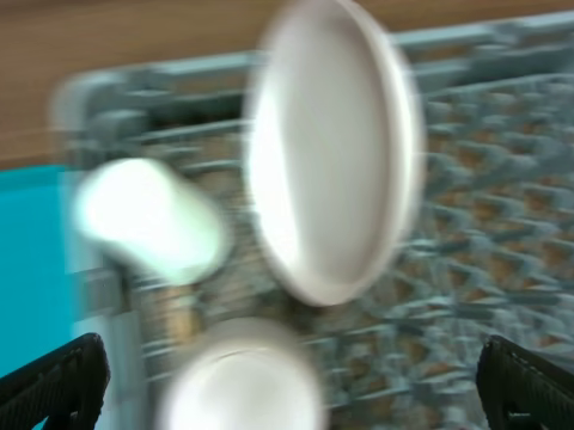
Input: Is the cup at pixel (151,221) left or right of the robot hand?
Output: Left
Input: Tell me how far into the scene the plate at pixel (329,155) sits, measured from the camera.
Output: About 9.3 in
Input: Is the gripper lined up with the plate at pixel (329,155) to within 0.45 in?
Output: No
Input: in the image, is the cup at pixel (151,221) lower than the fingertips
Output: No
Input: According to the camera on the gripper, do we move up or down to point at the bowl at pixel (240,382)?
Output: Down
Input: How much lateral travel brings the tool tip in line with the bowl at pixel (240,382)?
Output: 1.2 in left
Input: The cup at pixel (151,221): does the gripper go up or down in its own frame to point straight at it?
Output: Down
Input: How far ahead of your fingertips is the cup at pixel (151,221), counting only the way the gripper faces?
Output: About 5.6 in
